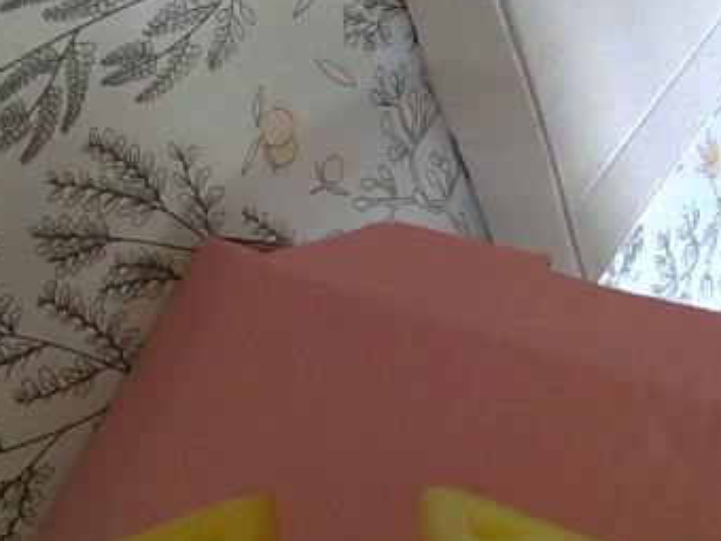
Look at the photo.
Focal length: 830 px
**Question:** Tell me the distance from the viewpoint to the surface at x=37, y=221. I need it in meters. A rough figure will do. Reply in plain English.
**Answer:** In camera coordinates, the surface at x=37, y=221 has a depth of 0.15 meters.

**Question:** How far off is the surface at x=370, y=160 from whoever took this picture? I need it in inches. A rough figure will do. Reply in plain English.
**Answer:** Along the camera's viewing axis, the surface at x=370, y=160 is 8 inches out.

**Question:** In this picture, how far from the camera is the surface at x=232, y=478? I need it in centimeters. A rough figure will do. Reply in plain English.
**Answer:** Seen from the camera, the surface at x=232, y=478 lies at a depth of 14 centimeters.

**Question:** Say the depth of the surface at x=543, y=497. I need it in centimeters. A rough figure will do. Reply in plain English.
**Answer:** From where the picture was taken, the surface at x=543, y=497 is about 11 centimeters away.

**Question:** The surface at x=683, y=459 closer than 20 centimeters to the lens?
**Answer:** Yes

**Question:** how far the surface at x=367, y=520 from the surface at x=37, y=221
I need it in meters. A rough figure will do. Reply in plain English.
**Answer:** Going straight from the surface at x=367, y=520 to the surface at x=37, y=221 covers 0.08 meters.

